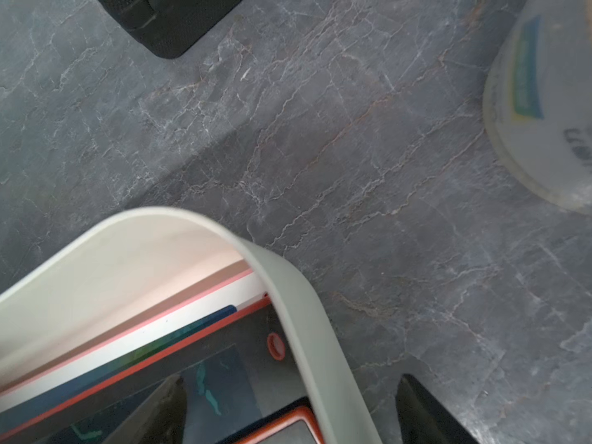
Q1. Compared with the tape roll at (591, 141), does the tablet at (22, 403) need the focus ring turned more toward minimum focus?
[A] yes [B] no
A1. B

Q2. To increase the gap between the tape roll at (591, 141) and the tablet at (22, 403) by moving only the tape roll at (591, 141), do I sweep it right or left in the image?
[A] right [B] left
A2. A

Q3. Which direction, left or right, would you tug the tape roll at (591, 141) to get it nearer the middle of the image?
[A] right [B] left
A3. B

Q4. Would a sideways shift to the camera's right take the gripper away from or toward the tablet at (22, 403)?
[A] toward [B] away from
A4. B

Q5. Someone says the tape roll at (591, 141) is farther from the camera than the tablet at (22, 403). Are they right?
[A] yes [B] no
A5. B

